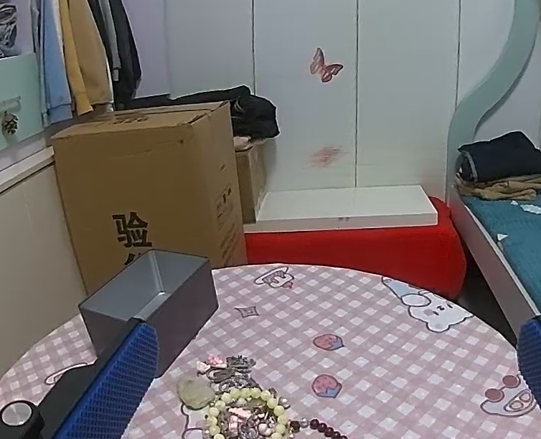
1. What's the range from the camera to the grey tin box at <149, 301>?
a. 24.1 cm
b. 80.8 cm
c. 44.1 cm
c
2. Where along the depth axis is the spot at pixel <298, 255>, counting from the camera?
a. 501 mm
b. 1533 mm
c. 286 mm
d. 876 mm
b
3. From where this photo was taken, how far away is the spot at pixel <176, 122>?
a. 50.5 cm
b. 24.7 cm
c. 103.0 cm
c
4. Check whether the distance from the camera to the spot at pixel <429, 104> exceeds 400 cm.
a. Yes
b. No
b
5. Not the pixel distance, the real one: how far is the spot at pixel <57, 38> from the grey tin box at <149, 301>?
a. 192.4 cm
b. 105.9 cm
b
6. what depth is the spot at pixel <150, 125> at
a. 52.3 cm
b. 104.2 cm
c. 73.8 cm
b
